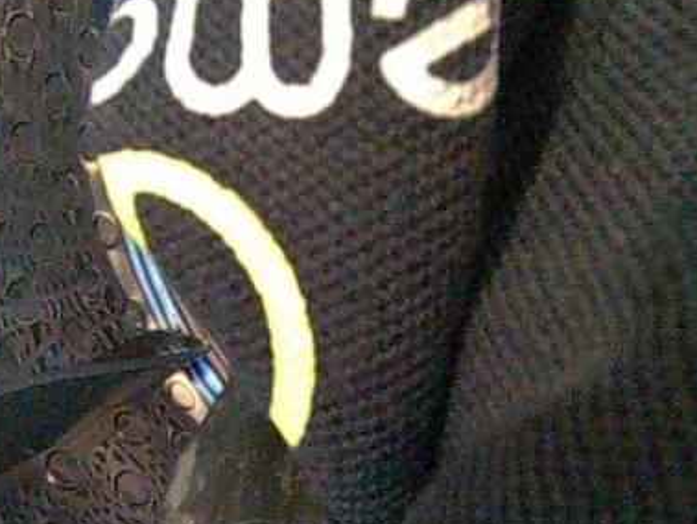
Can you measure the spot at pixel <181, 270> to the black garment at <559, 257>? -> 0.029 m
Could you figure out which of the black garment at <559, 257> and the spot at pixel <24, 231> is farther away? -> the spot at pixel <24, 231>
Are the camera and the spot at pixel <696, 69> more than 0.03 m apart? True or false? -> true
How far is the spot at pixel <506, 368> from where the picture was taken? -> 0.056 m
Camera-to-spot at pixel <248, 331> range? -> 0.057 m
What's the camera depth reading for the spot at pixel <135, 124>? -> 0.060 m
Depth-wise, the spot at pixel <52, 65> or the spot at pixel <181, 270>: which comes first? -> the spot at pixel <181, 270>
